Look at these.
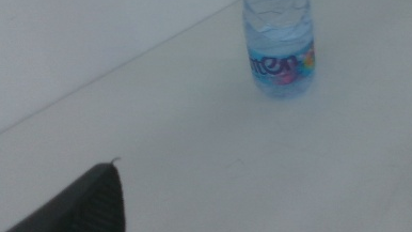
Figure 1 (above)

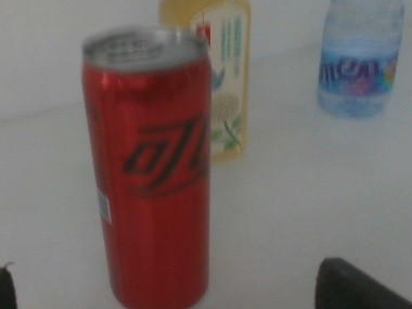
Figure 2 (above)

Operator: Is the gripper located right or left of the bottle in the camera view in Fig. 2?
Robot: left
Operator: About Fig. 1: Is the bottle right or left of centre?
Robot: right
